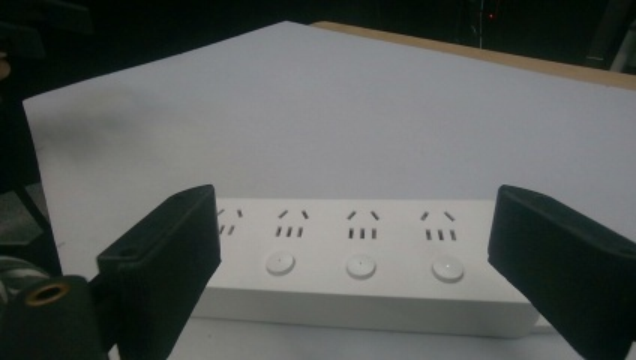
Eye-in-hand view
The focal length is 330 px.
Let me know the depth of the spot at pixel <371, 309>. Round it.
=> 16 cm
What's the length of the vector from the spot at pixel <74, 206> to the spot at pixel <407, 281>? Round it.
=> 28 cm
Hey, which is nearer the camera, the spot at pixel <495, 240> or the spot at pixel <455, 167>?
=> The spot at pixel <495, 240>
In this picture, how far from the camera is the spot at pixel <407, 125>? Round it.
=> 33 cm
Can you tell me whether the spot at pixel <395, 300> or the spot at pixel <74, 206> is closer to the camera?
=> The spot at pixel <395, 300>
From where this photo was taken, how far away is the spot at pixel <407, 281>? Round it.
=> 16 cm
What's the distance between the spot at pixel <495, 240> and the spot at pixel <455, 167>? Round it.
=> 19 cm
